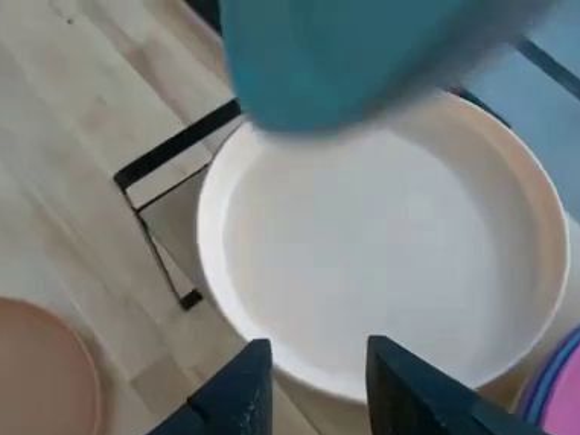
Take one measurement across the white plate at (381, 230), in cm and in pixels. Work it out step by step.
Real size ≈ 19.3 cm
Opposite edges: (208, 279), (565, 225)
Apparent size = sqrt((565 - 208)^2 + (279 - 225)^2) = 361 px
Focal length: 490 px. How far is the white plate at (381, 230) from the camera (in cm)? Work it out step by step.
Distance from the camera = focal length * real size / apparent size = 490 * 19.3 / 361 = 26.2 cm
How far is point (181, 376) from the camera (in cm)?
39.2
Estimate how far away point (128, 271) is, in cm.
42.1
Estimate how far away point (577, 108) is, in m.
1.61
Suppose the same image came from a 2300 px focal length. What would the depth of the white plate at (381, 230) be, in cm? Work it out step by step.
Distance from the camera = focal length * real size / apparent size = 2300 * 19.3 / 361 = 123.0 cm
